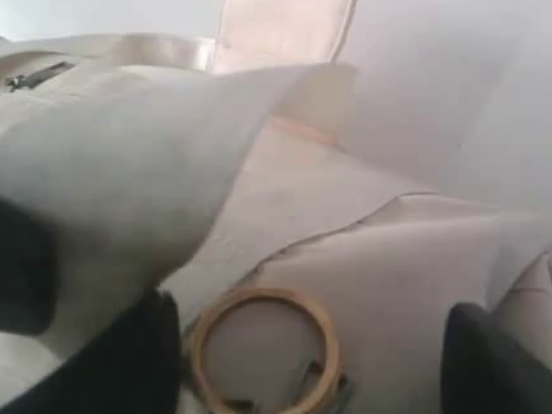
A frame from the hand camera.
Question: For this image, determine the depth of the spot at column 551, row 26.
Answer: Around 289 mm.

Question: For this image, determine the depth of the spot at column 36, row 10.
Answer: Around 429 mm.

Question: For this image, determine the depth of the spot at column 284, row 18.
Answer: Around 344 mm.

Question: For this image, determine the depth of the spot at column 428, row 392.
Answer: Around 155 mm.

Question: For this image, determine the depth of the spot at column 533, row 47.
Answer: Around 289 mm.

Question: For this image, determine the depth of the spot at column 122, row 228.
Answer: Around 110 mm.

